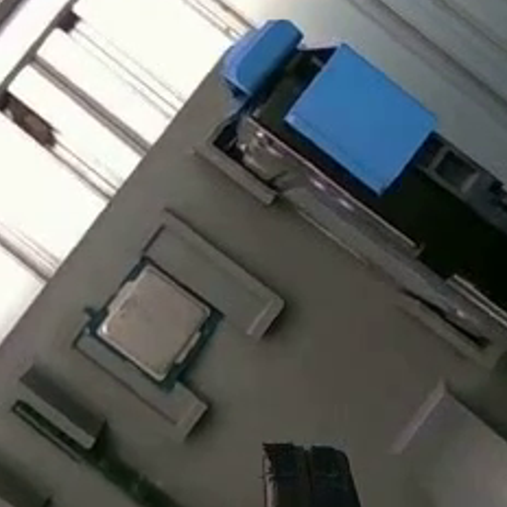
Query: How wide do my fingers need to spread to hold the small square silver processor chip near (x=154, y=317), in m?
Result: 0.034 meters
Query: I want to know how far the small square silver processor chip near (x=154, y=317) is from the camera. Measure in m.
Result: 0.319 meters
